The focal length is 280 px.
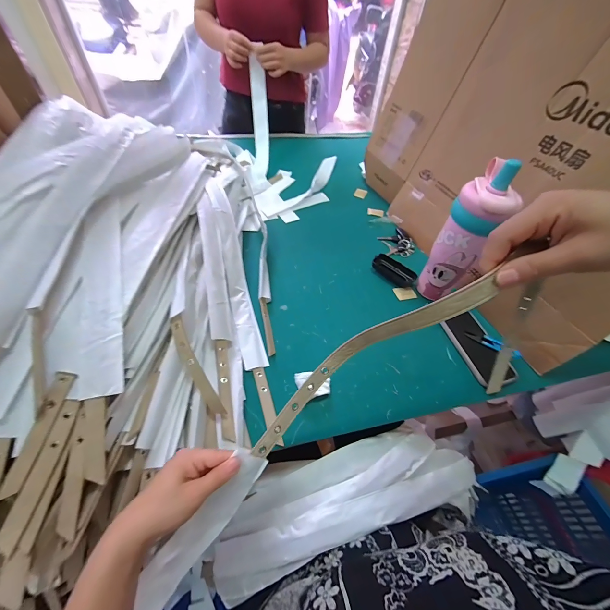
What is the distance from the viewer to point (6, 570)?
0.863ft

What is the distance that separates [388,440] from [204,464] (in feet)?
1.067

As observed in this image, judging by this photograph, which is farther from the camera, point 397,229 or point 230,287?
point 397,229

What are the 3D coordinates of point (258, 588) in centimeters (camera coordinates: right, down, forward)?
(-7.0, 42.4, 41.4)

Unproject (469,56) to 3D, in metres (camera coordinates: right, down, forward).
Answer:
(0.383, -0.576, 0.643)

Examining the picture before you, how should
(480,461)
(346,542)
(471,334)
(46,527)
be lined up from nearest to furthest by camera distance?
(46,527), (346,542), (471,334), (480,461)

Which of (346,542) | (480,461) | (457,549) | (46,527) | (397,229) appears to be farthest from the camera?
(480,461)

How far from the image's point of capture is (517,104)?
57.1cm

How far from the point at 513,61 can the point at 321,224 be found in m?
0.535

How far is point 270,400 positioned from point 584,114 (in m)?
0.754

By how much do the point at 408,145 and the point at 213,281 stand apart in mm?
677

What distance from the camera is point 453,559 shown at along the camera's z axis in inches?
9.13

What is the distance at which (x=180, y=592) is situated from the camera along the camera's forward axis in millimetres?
822

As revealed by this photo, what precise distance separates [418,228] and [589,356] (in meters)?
0.527

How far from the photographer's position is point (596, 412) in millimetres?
724

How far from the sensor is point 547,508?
872 millimetres

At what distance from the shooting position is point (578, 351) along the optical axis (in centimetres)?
51.0

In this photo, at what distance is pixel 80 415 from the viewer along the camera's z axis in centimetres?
32.8

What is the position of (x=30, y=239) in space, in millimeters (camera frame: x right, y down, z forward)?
(-353, -84, 356)

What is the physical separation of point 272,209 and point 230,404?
0.602 metres

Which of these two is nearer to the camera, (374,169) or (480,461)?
(374,169)

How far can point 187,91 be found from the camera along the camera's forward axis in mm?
2204
